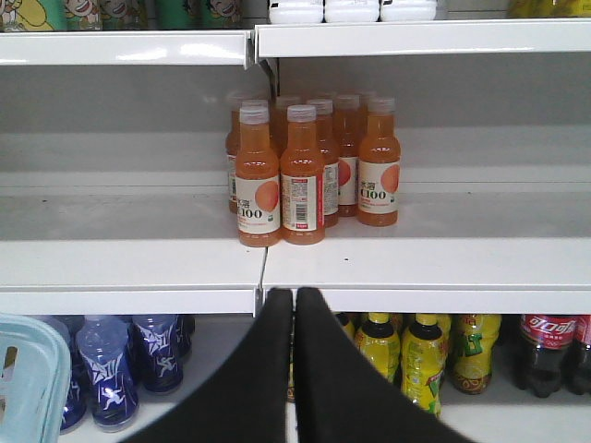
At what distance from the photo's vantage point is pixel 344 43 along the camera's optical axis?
449 millimetres

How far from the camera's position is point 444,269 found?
1.950ft

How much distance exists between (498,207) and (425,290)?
1.060ft

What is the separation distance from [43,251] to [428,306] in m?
0.534

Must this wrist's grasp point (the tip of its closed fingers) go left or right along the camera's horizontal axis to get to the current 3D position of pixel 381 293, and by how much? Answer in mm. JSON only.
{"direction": "right", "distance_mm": 107}

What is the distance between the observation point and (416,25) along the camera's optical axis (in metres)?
0.438

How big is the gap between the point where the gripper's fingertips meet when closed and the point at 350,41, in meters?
0.384

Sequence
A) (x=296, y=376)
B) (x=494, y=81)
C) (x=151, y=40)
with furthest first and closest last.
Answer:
(x=494, y=81)
(x=151, y=40)
(x=296, y=376)

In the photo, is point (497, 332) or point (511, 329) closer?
point (497, 332)

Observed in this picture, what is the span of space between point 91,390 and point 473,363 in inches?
24.15

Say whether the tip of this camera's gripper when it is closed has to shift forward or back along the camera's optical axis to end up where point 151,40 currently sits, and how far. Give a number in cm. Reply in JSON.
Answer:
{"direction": "forward", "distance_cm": 33.0}

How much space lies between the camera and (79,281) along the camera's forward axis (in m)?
0.584

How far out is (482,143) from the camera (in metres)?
0.840

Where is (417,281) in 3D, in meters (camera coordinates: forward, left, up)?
(0.567, -0.154, -0.092)

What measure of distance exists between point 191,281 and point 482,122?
0.588 metres

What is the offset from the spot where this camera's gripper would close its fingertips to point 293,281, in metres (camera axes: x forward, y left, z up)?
(0.456, 0.001, -0.063)

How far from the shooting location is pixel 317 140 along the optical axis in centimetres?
65.6

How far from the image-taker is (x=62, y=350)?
10.15 inches

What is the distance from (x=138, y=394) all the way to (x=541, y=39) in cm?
78.4

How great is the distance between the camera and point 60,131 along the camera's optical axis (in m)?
0.852

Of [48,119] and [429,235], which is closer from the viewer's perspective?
[429,235]

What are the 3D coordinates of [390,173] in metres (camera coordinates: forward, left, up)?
(0.695, -0.147, 0.053)

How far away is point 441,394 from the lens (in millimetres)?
784

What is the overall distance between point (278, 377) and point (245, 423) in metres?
0.015

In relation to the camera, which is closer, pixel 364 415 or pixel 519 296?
pixel 364 415

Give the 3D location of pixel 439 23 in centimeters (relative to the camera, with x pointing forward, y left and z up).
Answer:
(43.8, -13.9, 17.6)

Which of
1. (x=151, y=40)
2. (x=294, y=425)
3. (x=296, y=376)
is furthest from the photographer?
(x=294, y=425)
